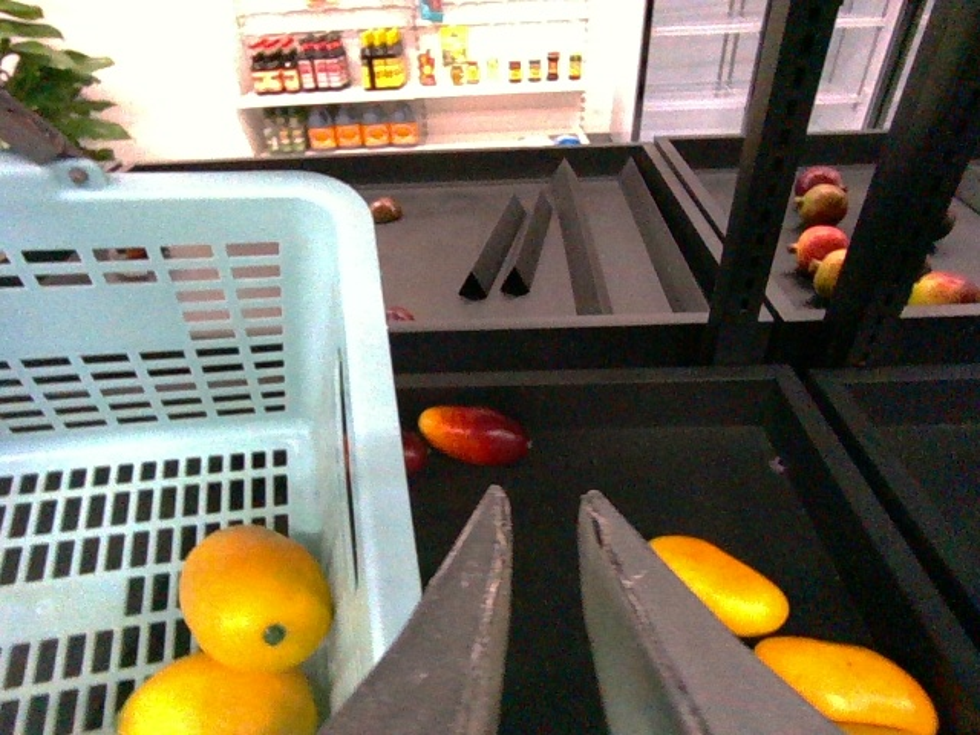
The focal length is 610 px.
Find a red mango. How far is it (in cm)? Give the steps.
Location: (476, 432)
Endpoints: (420, 431), (529, 439)
Size in pixels = √((529 - 420)² + (439 - 431)²) = 109 px
Actual size ≈ 12.1 cm
Distance = focal length × actual size / size in pixels = 610 × 12.1 / 109 = 67.7 cm
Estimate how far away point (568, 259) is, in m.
1.070
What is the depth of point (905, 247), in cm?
63.3
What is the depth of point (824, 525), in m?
0.591
